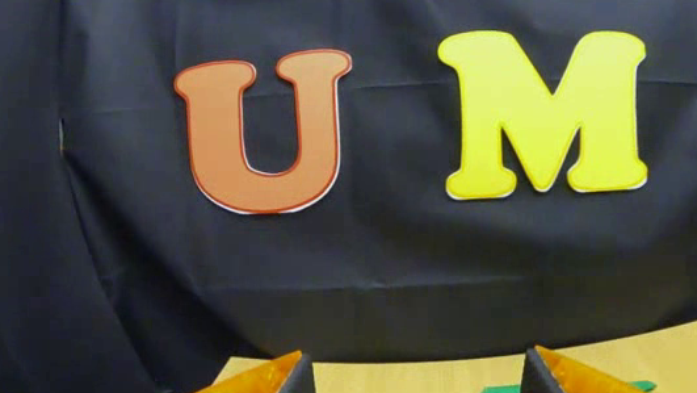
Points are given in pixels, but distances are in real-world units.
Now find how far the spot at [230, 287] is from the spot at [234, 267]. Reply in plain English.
The distance of the spot at [234, 267] from the spot at [230, 287] is about 0.047 m.
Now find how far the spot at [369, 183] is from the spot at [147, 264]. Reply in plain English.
The distance of the spot at [147, 264] from the spot at [369, 183] is about 0.432 m.
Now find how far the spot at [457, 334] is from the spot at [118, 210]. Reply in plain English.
The distance of the spot at [118, 210] from the spot at [457, 334] is about 0.639 m.
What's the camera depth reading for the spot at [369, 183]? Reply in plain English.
As far as I can tell, the spot at [369, 183] is 0.626 m from the camera.
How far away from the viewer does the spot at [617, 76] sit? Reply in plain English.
Along the camera's viewing axis, the spot at [617, 76] is 0.535 m out.
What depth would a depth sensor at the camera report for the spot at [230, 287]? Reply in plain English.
The depth of the spot at [230, 287] is 0.689 m.
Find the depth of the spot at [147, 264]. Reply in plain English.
From the lens, the spot at [147, 264] is about 0.688 m away.
